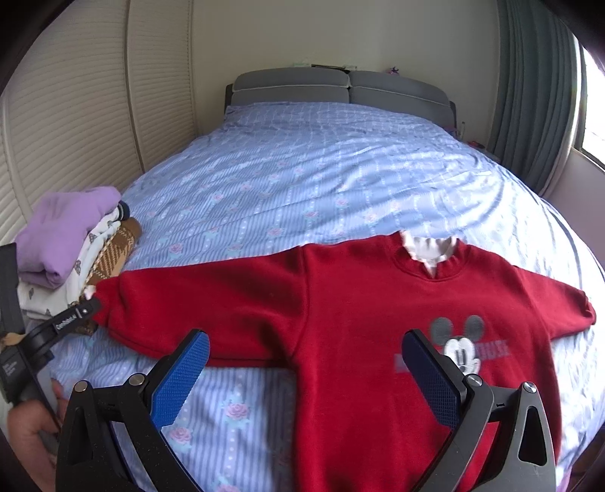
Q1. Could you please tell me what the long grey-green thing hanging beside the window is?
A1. It is a curtain.

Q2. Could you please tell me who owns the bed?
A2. Sorry, the photo can't show that.

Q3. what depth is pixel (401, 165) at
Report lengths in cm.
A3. 59.0

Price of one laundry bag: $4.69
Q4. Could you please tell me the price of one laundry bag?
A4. It is $4.69.

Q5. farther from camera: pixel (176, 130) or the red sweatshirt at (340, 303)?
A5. pixel (176, 130)

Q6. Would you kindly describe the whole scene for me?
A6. This is a bedroom with a large bed covered in light blue patterned bedding, with a garment spread out on it. Some folded fabric items are stacked at the left, and a window lets in light on the right. Two black gripper fingers with blue pads reach in from the bottom, and a hand is visible at the lower left.

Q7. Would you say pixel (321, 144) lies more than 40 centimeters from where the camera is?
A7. yes

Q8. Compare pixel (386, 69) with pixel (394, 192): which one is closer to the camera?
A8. pixel (394, 192)

